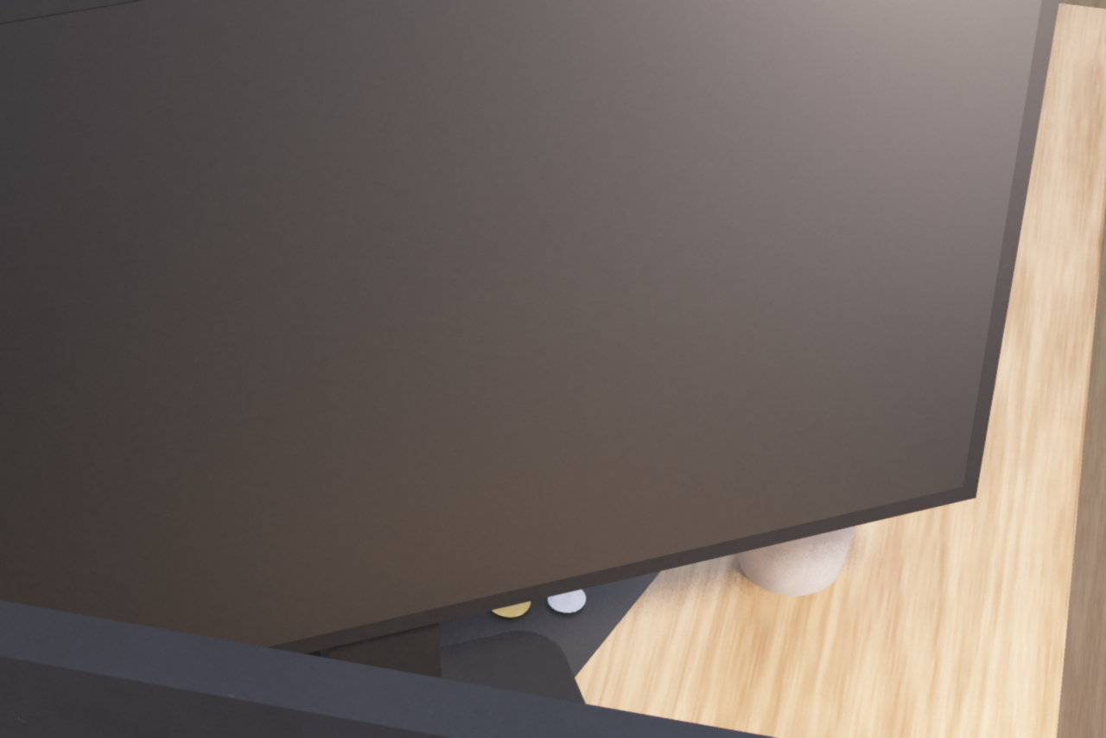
Q1. From the camera's point of view, is the spot at pixel [124, 323] or the coin at [568, 602] farther away?
A1. coin at [568, 602]

Q2. How far does the spot at pixel [1010, 270] lie from the point of view of this shot in cm? Number only.
A2. 111.7

Q3. Need the farther of the spot at pixel [963, 505] and the spot at pixel [203, 367] from the camera.
A3. spot at pixel [963, 505]

